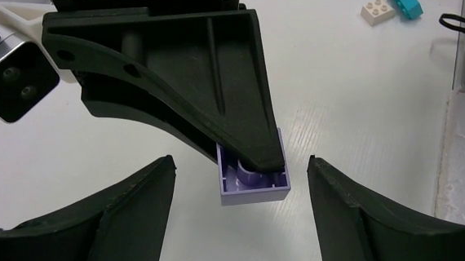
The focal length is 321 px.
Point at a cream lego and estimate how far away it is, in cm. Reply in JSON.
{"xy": [376, 8], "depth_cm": 51.0}
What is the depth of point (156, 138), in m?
0.459
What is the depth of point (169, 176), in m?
0.145
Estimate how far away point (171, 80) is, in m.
0.153
